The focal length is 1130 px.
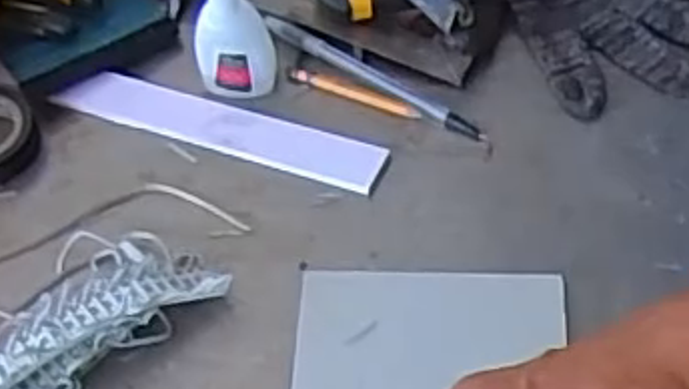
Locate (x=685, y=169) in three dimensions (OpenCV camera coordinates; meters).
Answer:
(0.193, -0.014, 0.627)

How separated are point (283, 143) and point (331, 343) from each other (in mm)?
130

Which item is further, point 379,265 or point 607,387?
point 379,265

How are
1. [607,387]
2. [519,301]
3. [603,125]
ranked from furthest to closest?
1. [603,125]
2. [519,301]
3. [607,387]

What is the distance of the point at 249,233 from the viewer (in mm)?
624

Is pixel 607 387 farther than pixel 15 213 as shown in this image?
No

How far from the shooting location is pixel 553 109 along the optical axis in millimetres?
654

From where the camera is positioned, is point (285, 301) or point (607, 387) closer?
point (607, 387)

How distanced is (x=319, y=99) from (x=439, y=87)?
0.234ft

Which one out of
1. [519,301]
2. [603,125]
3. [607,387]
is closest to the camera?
[607,387]

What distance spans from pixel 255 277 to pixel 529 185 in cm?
15.9

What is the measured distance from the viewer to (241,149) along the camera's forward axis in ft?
2.143

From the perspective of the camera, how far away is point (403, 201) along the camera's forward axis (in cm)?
62.9

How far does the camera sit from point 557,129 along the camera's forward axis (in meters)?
0.645

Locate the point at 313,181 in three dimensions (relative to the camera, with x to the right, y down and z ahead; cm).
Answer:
(-1.7, -0.7, 63.8)

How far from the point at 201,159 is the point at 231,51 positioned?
64mm

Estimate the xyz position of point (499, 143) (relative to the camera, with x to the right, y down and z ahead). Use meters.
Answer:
(0.089, -0.029, 0.643)

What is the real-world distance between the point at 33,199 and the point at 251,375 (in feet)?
0.559

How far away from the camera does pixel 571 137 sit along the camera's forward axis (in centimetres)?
64.4

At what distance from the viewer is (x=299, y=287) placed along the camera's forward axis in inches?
23.66

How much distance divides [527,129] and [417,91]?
69mm

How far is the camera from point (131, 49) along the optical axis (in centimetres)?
68.9

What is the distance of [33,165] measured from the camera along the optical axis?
66.5cm
